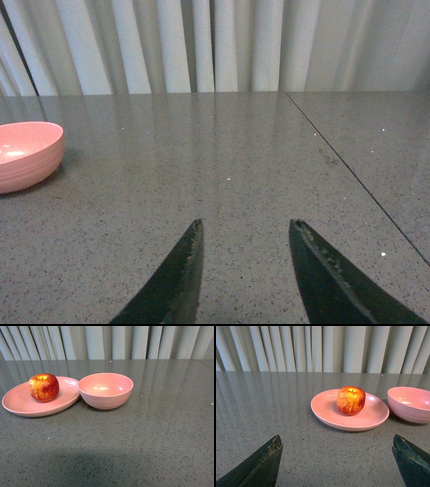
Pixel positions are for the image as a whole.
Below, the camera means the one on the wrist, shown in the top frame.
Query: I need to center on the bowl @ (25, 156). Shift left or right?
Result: left
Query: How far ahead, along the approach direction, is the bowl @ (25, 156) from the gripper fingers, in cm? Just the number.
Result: 19
